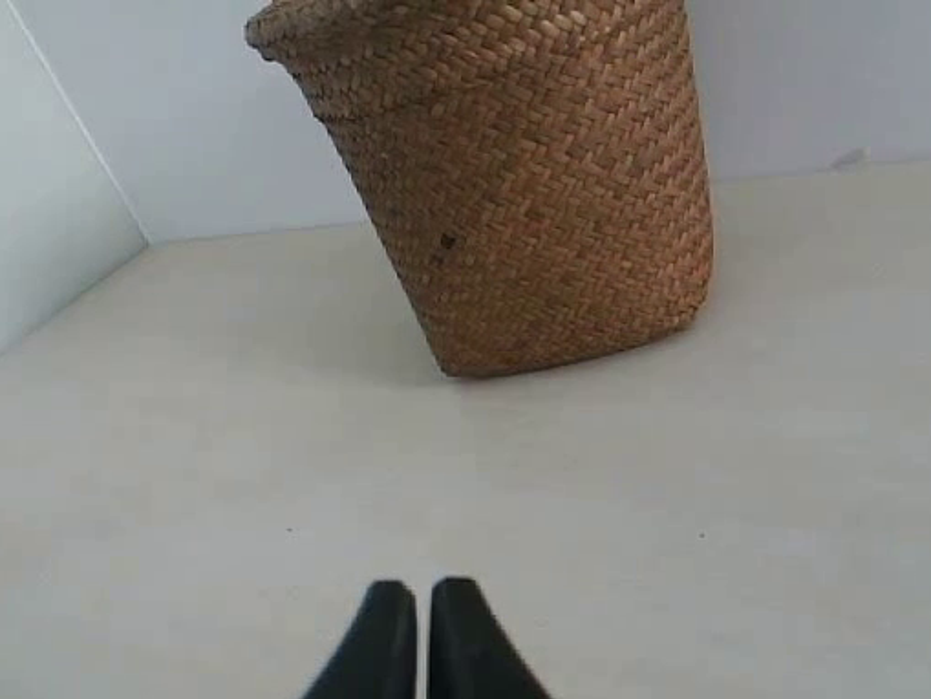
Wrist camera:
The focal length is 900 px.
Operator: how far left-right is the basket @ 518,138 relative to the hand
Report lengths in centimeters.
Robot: right: 5.1 centimeters
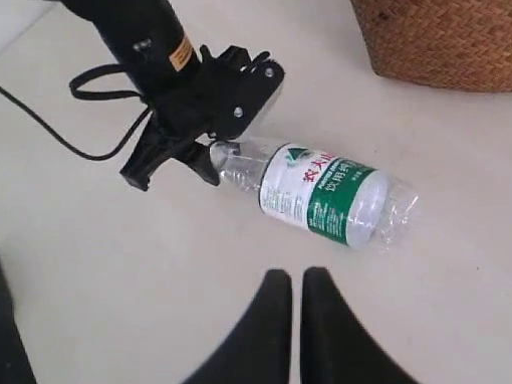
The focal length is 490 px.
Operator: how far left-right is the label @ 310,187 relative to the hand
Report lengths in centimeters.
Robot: right: 1.3 centimeters
